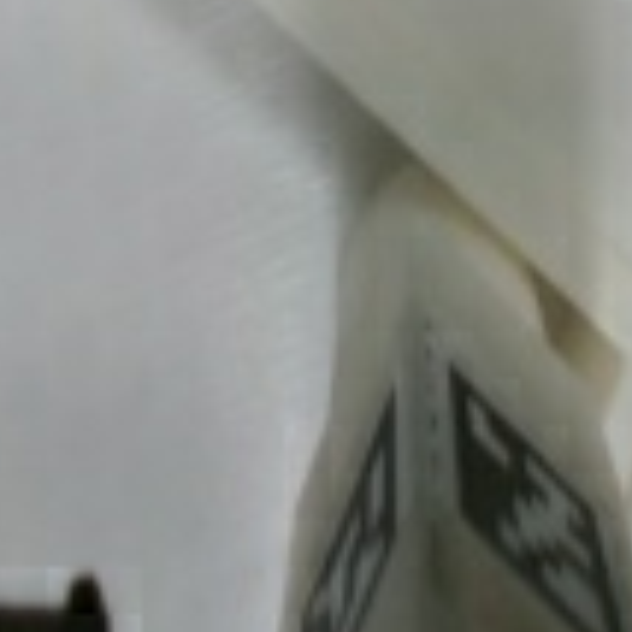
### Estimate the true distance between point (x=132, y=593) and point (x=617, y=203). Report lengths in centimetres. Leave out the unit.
9.3

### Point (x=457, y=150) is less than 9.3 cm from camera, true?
no

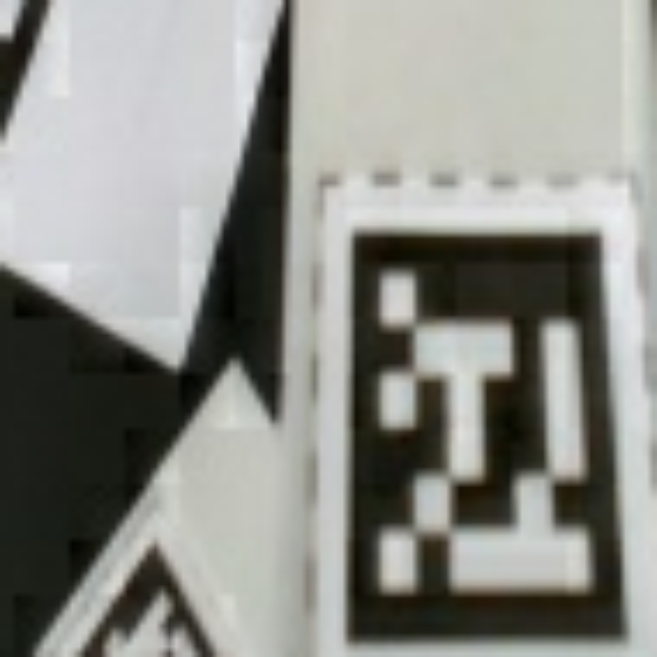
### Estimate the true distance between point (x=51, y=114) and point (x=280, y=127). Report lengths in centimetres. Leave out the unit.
4.9

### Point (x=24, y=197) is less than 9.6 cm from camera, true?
no

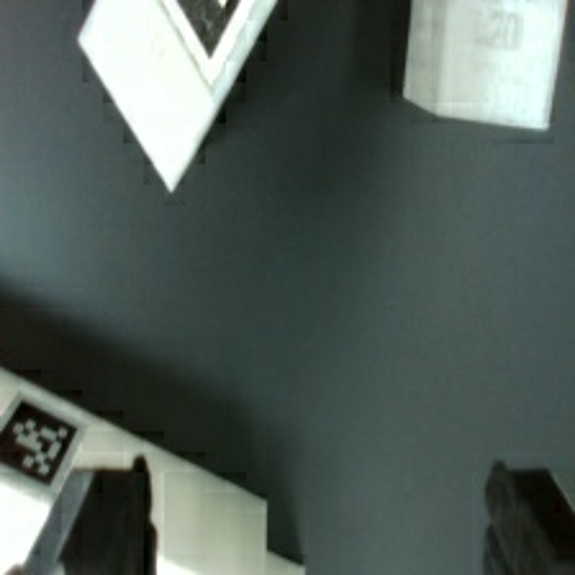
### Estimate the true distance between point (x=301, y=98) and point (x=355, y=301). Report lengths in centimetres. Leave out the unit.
4.6

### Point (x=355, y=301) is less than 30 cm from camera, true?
yes

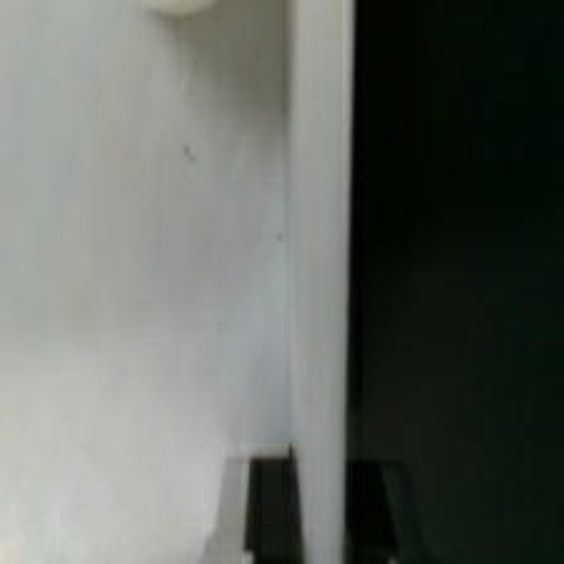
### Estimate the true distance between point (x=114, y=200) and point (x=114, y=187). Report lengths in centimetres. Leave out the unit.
0.1

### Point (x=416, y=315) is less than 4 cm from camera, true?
no

